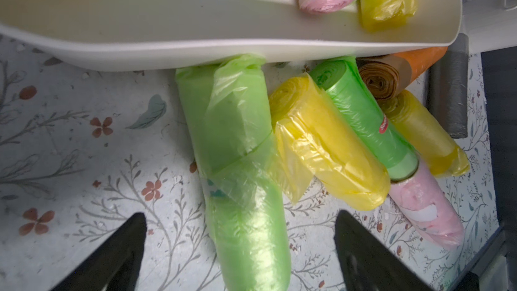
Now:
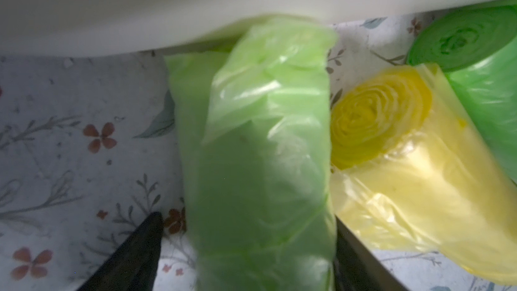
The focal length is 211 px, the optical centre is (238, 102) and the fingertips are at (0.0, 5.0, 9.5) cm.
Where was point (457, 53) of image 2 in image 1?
[324, 83]
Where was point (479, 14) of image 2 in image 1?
[332, 64]
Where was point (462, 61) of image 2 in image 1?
[325, 87]
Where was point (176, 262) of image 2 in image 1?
[149, 223]
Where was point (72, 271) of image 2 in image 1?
[68, 228]
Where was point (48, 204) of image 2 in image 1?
[57, 174]
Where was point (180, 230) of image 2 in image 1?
[153, 198]
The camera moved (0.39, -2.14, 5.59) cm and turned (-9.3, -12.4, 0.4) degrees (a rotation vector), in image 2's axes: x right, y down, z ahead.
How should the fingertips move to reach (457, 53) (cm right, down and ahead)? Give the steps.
Same point in image 1: (324, 83)
Lens distortion: small
With the camera's turn undone = (324, 83) rotated by (9.3, 12.4, -0.4) degrees = (387, 42)
Shift in x = 387 - 457 = -70 px
Pixels from centre = 387 - 238 = 149 px
Depth = (focal length * move right - pixels from centre * move ahead) / shift = (211 * 0.39 - 149 * 5.59) / (-70) = (82.29 - 832.91) / (-70) = -750.62 / (-70) = 10.7 cm
Right of the camera ≈ 11.1 cm
Down from the camera ≈ -2.3 cm
From the fingertips = (right, down, depth) - fingertips = (11.1, -2.3, 10.7) - (0.0, 5.0, 9.5) = (11.1, -7.3, 1.2) cm
Is that point where the fingertips would close? no
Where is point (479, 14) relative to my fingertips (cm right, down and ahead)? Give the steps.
Same point in image 1: (332, 64)
Lens distortion: small
With the camera's turn undone = (332, 64) rotated by (9.3, 12.4, -0.4) degrees = (400, 18)
Shift in x = 400 - 479 = -79 px
Pixels from centre = 400 - 238 = 162 px
Depth = (focal length * move right - pixels from centre * move ahead) / shift = (211 * 0.39 - 162 * 5.59) / (-79) = (82.29 - 905.58) / (-79) = -823.29 / (-79) = 10.4 cm
Right of the camera ≈ 11.9 cm
Down from the camera ≈ -4.1 cm
From the fingertips = (right, down, depth) - fingertips = (11.9, -4.1, 10.4) - (0.0, 5.0, 9.5) = (11.9, -9.1, 0.9) cm
Is that point where the fingertips would close? no
